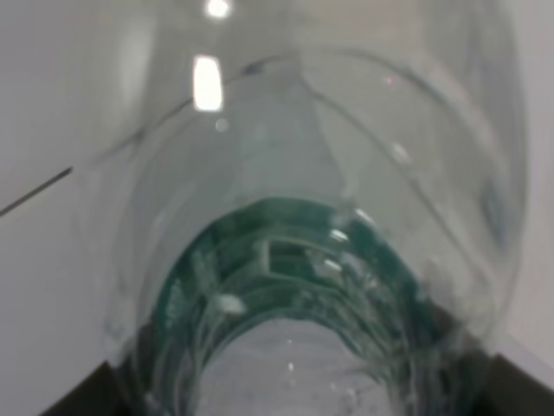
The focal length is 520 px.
[request] From this vantage point, how far off is the point at (5, 101)?
[reply] Around 32.4 cm.
[request] Where along the depth axis is the point at (59, 377), counting from the camera?
[reply] Around 36.7 cm.
[request] How far does the point at (26, 74) lie from the point of view of this shot?
[reply] Around 33.7 cm.
[request] What's the distance from my viewpoint to the point at (29, 131)?
[reply] Around 33.6 cm.
[request] What's the depth to the point at (16, 245)?
[reply] Around 34.5 cm.
[request] How far into the scene is the point at (26, 43), counting from the camera?
[reply] Around 33.3 cm.
[request] Compute the depth of the point at (54, 303) in camera coordinates.
[reply] Around 35.9 cm.
